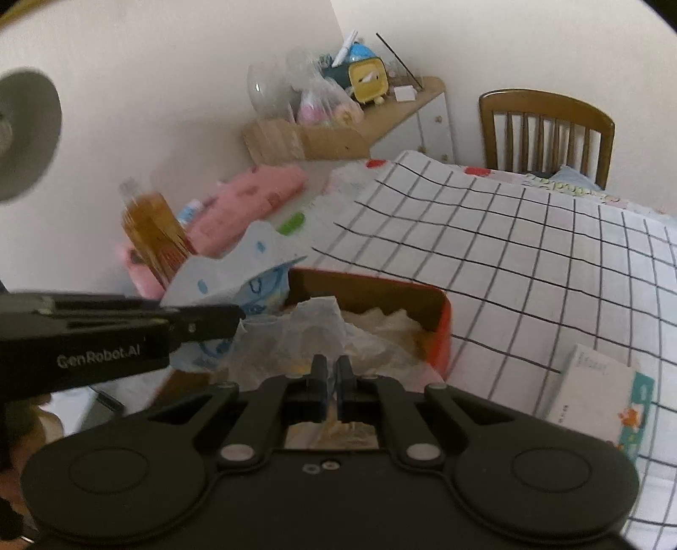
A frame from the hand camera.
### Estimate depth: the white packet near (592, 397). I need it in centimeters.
15 cm

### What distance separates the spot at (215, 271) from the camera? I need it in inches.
7 in

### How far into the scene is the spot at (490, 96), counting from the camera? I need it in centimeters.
74 cm

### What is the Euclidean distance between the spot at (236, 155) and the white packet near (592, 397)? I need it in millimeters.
820 mm

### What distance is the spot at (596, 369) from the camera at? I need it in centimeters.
16 cm

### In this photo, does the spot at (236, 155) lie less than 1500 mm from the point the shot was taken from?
yes

